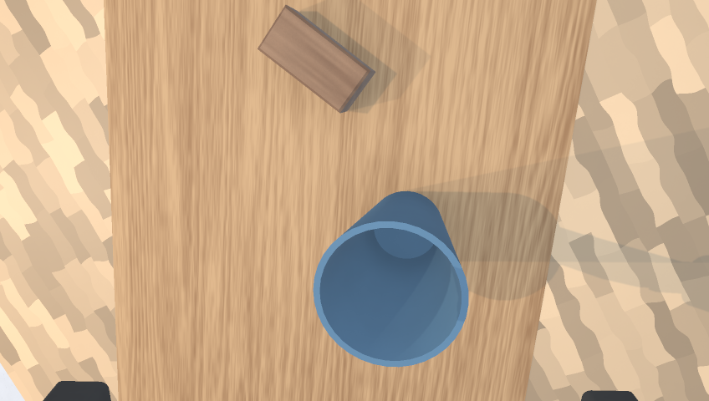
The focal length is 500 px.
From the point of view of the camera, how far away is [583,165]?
0.988 ft

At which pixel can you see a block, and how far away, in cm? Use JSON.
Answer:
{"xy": [315, 59], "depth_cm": 28.7}

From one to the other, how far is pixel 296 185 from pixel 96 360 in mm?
222

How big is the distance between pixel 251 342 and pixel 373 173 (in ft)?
0.512

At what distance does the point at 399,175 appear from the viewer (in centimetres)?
32.1

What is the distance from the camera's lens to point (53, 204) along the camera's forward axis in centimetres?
36.8

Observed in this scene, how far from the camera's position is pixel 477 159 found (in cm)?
31.0

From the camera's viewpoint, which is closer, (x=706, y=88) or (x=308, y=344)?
(x=706, y=88)

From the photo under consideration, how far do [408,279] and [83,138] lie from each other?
9.77 inches

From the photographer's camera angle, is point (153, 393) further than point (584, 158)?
Yes

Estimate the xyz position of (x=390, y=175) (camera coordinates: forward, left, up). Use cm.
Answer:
(32.2, -2.3, 1.6)

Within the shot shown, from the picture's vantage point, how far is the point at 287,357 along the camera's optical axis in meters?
0.364

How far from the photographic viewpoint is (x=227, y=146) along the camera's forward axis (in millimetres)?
336

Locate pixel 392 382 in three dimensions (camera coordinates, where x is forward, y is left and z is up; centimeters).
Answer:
(35.4, -2.7, -12.9)

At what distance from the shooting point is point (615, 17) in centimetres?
28.1

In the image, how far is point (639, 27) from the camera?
0.280 m

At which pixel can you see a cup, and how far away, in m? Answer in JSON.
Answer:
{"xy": [393, 284], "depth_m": 0.293}

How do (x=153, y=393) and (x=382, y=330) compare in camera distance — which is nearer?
(x=382, y=330)

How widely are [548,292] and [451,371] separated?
0.283 feet
